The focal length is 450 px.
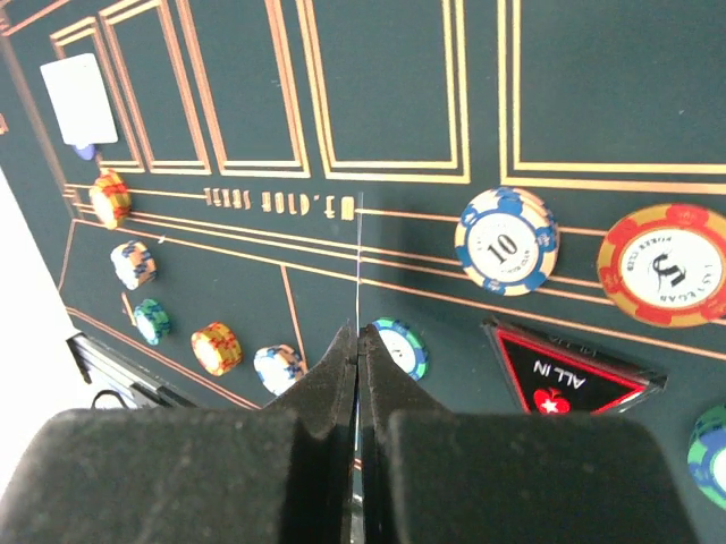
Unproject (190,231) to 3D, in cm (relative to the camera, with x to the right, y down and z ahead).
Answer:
(-13.2, -3.4, 33.9)

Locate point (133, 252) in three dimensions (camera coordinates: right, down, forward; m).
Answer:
(-0.205, -0.022, 0.393)

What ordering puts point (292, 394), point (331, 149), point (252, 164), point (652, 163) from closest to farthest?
point (292, 394)
point (652, 163)
point (331, 149)
point (252, 164)

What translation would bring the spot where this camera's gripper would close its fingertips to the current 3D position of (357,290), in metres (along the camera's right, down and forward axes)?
(-0.002, -0.012, 0.097)

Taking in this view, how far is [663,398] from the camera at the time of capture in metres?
0.166

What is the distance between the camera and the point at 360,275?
0.242 meters

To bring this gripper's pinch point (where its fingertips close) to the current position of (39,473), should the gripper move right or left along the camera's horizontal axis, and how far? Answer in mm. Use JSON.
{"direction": "left", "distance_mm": 22}

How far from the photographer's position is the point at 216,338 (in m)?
0.353

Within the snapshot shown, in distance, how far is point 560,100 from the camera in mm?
148

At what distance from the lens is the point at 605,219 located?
15.4cm

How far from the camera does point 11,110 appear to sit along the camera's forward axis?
1.558 ft

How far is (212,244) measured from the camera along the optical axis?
32.6 centimetres

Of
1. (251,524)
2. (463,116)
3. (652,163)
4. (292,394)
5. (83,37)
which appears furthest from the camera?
(83,37)

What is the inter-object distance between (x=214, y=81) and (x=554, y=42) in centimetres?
18.6

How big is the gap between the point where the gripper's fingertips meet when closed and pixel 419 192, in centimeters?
7.9

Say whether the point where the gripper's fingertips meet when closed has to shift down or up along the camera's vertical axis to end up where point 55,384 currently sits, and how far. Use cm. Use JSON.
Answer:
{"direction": "down", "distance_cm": 16.3}

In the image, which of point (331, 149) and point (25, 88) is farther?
point (25, 88)

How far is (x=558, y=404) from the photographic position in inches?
7.39

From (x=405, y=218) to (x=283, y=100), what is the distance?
0.290 ft

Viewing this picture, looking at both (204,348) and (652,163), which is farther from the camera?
(204,348)

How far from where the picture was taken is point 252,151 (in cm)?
25.5

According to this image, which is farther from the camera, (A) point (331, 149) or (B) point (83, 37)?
(B) point (83, 37)

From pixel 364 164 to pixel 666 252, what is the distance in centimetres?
12.7

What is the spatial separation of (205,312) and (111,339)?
29.6 cm

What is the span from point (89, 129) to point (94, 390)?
0.590m

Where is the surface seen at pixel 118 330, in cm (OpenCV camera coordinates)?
(-30.8, 6.8, 55.5)

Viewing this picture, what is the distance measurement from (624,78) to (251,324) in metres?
0.280
